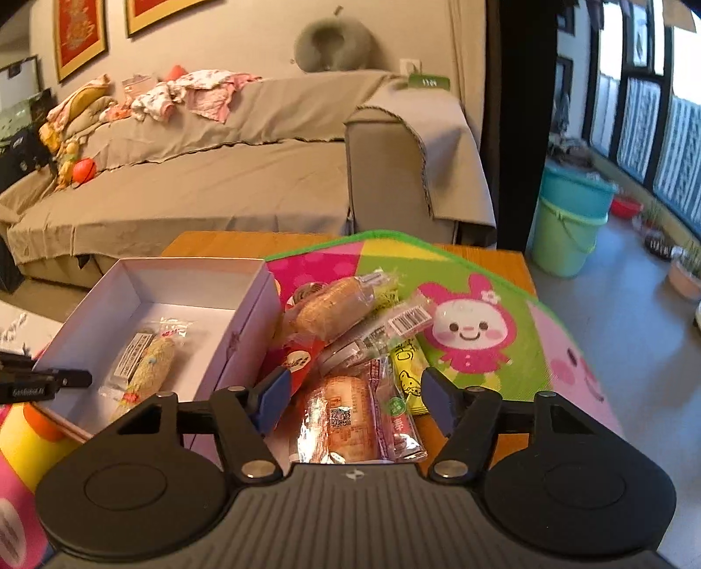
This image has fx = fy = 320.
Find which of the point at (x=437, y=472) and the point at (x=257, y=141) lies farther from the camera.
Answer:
the point at (x=257, y=141)
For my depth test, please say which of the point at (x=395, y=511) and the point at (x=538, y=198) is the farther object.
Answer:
the point at (x=538, y=198)
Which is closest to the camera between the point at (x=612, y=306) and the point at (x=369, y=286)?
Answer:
the point at (x=369, y=286)
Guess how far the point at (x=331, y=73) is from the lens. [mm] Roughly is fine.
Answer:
1060mm
